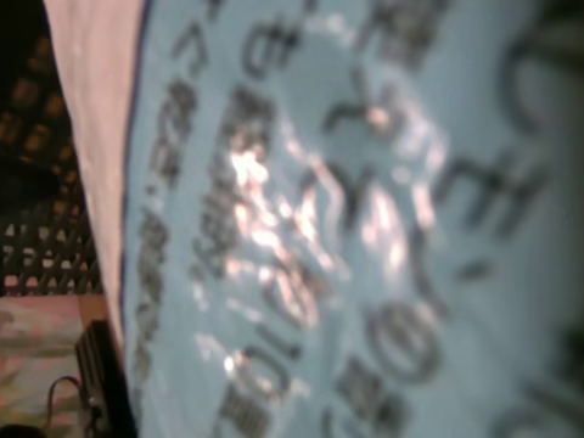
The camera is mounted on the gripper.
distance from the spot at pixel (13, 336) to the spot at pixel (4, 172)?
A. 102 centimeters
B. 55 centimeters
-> A
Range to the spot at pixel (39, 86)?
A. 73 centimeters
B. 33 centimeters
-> B
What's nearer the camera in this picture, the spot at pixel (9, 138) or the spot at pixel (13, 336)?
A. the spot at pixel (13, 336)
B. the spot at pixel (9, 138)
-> B
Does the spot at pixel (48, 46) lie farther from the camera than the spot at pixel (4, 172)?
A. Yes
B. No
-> A
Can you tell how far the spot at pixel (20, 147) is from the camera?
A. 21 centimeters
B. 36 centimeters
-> B
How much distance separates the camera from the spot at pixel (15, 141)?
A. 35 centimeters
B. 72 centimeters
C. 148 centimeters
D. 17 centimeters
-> A
